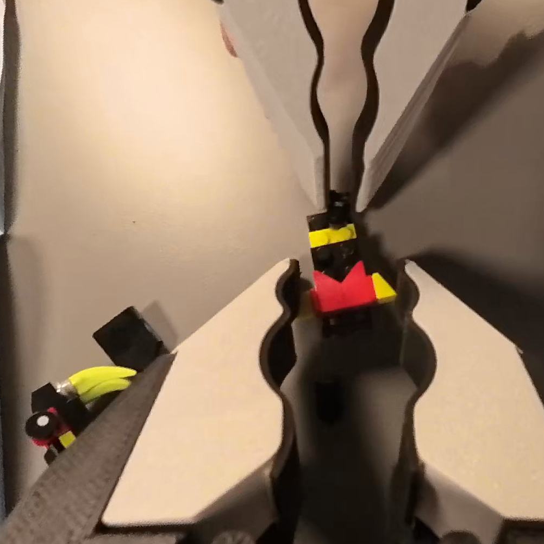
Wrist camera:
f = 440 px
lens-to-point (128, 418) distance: 0.083 m
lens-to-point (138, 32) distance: 0.217 m
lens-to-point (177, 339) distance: 0.158 m
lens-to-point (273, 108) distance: 0.131 m
